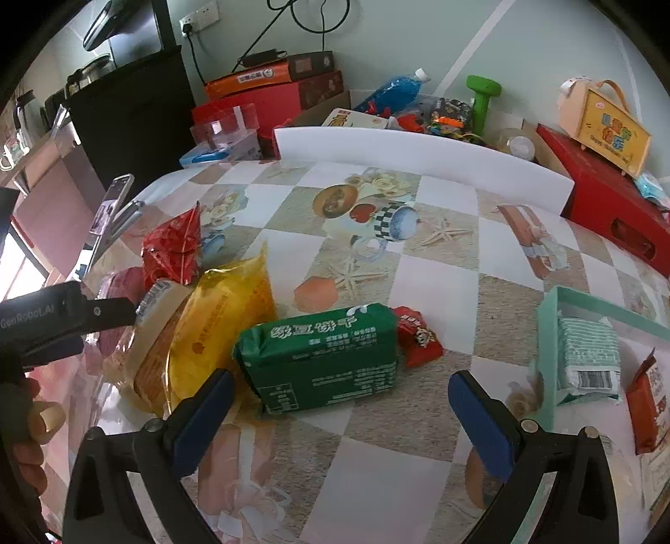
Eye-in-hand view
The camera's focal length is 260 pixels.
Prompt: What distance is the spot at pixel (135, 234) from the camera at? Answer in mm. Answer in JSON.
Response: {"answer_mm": 224}

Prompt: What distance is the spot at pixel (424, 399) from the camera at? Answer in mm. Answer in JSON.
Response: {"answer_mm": 129}

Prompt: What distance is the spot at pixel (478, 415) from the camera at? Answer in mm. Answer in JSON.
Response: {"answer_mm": 74}

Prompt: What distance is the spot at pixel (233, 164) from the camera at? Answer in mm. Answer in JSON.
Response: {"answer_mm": 312}

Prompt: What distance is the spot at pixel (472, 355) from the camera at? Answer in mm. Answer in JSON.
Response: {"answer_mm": 140}

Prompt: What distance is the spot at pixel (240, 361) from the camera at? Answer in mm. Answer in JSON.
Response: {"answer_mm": 110}

